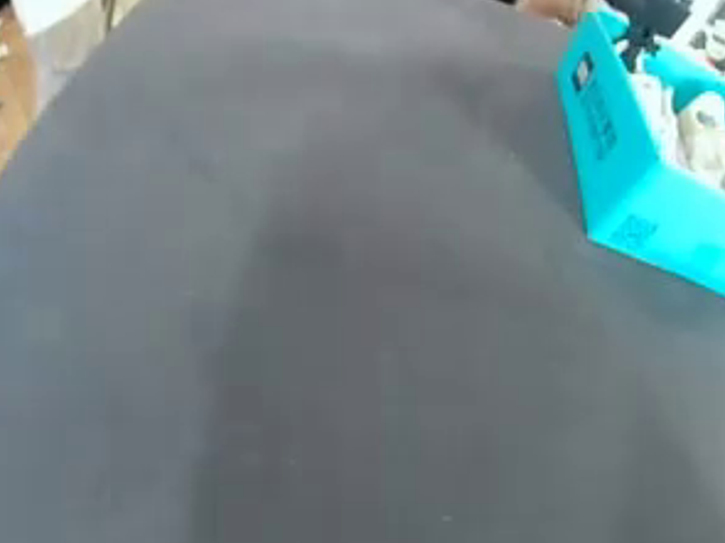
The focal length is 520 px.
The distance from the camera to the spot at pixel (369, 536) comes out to thirty-three centimetres.
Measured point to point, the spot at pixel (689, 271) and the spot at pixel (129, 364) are sixty centimetres apart.
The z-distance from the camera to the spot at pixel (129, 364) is thirty-seven centimetres.
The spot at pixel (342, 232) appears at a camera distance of forty-eight centimetres.
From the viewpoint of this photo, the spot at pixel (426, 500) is thirty-five centimetres away.
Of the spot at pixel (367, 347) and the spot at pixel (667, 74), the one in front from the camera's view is the spot at pixel (367, 347).
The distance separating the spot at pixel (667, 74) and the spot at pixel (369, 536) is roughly eighty centimetres.
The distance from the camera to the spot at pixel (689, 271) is fifty-four centimetres.
